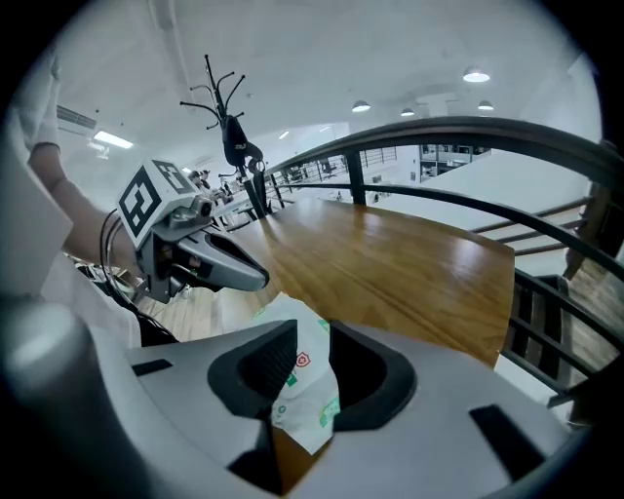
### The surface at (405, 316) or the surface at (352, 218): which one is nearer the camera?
surface at (405, 316)

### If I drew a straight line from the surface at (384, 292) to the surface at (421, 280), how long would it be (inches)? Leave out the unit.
3.0

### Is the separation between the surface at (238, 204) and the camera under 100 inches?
yes

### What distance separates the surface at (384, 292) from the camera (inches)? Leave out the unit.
9.3

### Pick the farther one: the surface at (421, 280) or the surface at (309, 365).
surface at (421, 280)

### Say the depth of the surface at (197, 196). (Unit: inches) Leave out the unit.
5.8

